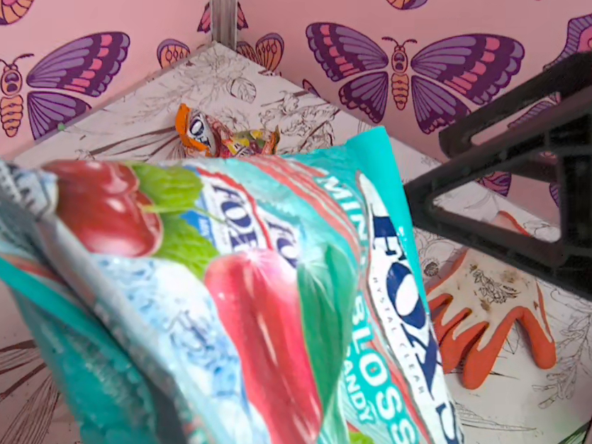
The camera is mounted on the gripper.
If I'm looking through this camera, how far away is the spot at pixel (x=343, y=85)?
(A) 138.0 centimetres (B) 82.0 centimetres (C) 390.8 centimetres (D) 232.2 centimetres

(B)

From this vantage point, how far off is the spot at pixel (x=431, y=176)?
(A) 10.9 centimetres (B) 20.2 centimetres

(B)

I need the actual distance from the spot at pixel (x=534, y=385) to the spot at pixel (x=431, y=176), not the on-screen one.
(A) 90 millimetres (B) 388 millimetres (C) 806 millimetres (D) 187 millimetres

(B)

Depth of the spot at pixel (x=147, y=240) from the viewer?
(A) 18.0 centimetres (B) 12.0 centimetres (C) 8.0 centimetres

(C)

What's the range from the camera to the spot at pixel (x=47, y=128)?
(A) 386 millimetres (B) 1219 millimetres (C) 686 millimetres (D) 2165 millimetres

(C)

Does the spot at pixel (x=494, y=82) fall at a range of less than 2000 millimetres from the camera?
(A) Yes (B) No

(A)

